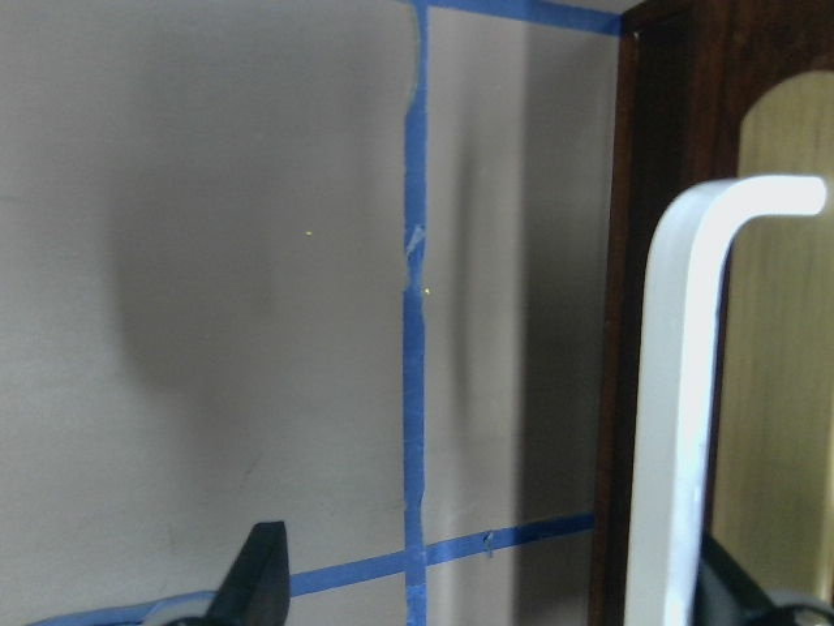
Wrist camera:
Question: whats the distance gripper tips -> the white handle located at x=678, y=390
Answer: Around 2.6 inches to the white handle located at x=678, y=390.

